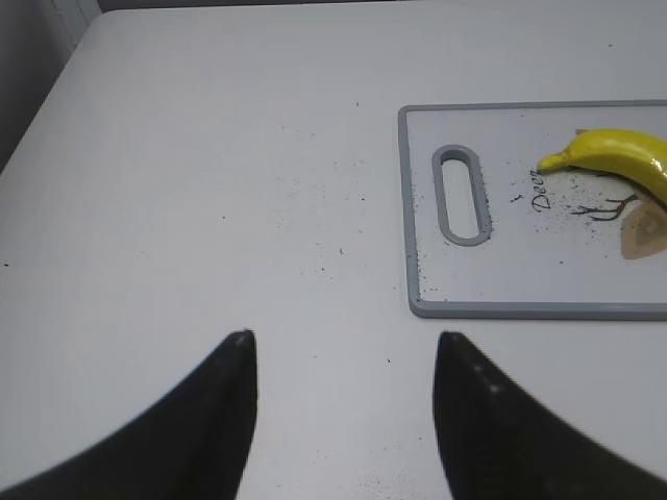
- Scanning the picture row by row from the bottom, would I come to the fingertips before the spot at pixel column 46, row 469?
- No.
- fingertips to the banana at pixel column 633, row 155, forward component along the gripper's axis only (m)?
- I'd say 0.303 meters.
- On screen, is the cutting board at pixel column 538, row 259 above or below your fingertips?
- In the 2D image, the cutting board at pixel column 538, row 259 is above the fingertips.
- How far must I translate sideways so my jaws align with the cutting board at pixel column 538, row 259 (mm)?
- Estimate: 148 millimeters to the right.
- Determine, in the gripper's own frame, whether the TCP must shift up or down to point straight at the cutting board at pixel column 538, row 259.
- It's down.
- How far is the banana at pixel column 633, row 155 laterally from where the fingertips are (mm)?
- Best guess: 230 millimeters to the right.
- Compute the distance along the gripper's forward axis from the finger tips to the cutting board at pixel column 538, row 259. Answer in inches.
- Roughly 10.0 inches.
